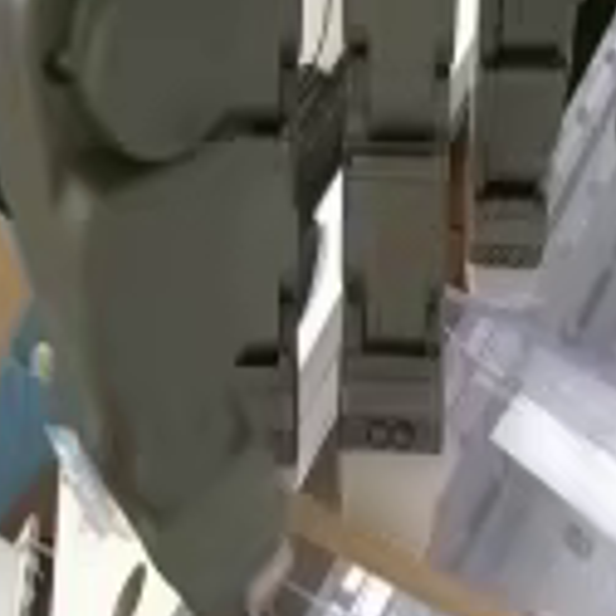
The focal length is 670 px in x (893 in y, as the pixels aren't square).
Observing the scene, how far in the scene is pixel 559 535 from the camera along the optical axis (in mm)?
215

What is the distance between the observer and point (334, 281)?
0.603 metres

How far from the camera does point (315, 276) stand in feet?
2.088

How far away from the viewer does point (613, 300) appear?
0.249 m

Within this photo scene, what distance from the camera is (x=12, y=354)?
2.367 meters

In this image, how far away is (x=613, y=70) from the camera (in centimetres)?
29.0

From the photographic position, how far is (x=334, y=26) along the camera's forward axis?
971 mm
